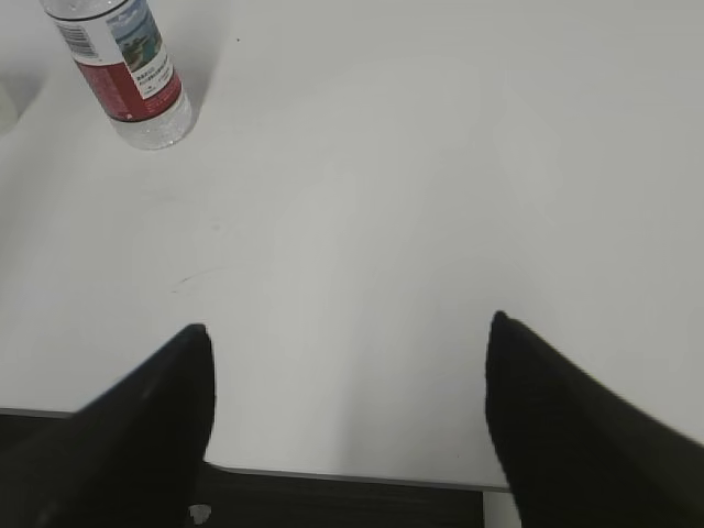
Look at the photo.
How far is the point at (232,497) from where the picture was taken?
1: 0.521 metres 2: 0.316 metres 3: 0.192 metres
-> 2
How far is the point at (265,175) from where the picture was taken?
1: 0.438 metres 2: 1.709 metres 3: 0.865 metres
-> 1
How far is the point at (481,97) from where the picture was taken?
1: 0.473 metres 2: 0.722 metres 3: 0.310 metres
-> 1
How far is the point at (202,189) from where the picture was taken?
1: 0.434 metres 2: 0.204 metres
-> 1
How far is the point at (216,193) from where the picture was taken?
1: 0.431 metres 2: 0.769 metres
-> 1
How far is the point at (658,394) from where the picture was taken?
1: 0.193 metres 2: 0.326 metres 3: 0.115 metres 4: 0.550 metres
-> 2
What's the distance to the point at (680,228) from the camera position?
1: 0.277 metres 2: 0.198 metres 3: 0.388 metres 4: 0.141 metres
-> 3
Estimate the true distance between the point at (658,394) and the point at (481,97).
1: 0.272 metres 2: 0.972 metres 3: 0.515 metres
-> 1
